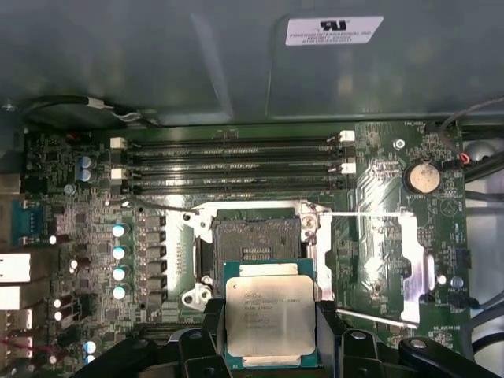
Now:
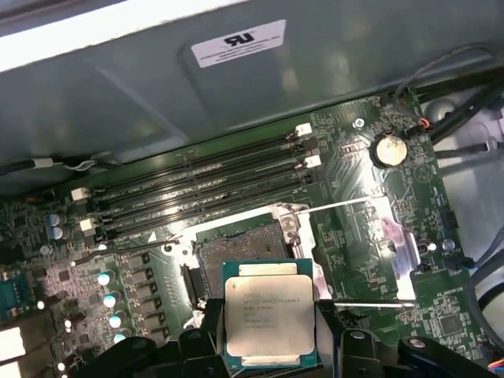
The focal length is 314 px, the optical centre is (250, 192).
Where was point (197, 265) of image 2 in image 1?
[210, 240]
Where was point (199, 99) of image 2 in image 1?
[266, 78]
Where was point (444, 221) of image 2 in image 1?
[458, 259]
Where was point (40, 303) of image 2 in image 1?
[53, 238]
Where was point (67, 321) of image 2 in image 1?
[74, 262]
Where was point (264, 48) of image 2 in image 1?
[349, 42]
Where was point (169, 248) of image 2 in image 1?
[188, 217]
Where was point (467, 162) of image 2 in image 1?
[492, 208]
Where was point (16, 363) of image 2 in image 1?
[18, 288]
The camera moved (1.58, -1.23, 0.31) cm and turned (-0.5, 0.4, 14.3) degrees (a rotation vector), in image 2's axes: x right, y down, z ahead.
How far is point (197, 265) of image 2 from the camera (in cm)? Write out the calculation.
In image 1: (210, 240)
Lens distortion: small
With the camera's turn undone = (210, 240) rotated by (0.5, -0.4, -14.3) degrees = (221, 246)
Parallax in x = 221 - 197 = 24 px
Pixels from centre = 221 - 250 = -29 px
Depth = (focal length * move right - pixels from centre * move ahead) / parallax = (314 * 1.58 - (-29) * 0.31) / 24 = (496.12 - (-8.99)) / 24 = 505.11 / 24 = 21.0 cm
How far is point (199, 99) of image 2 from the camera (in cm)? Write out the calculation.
In image 1: (266, 78)
Lens distortion: small
With the camera's turn undone = (266, 78) rotated by (0.5, -0.4, -14.3) degrees = (235, 75)
Parallax in x = 235 - 199 = 36 px
Pixels from centre = 235 - 250 = -15 px
Depth = (focal length * move right - pixels from centre * move ahead) / parallax = (314 * 1.58 - (-15) * 0.31) / 36 = (496.12 - (-4.65)) / 36 = 500.77 / 36 = 13.9 cm
